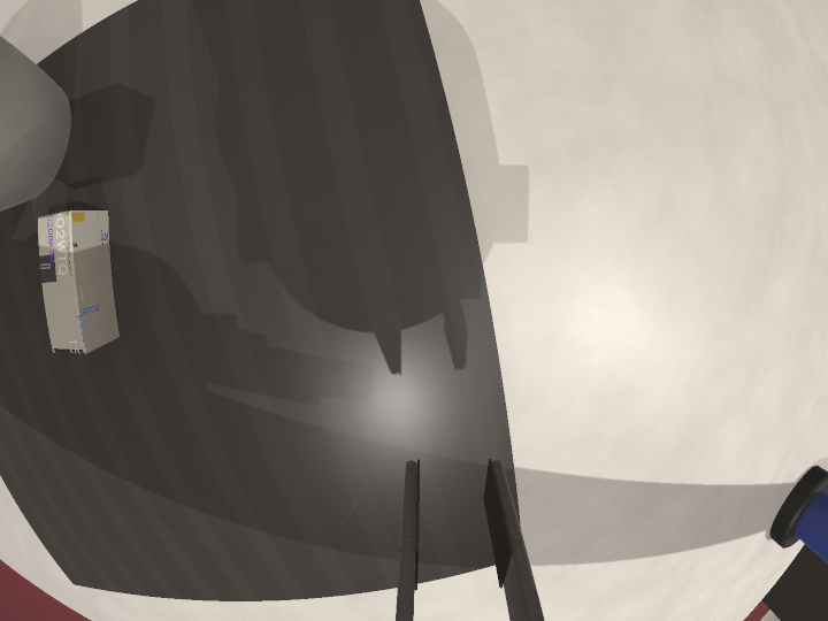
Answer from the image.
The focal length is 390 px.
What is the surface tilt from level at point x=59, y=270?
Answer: Roughly 0 degrees
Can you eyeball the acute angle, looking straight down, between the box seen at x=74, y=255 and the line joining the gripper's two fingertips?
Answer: Roughly 89 degrees
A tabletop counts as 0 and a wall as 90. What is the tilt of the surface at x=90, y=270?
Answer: Roughly 90 degrees
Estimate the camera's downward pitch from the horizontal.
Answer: Roughly 77 degrees
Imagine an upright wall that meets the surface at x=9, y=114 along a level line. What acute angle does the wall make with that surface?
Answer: Roughly 9 degrees
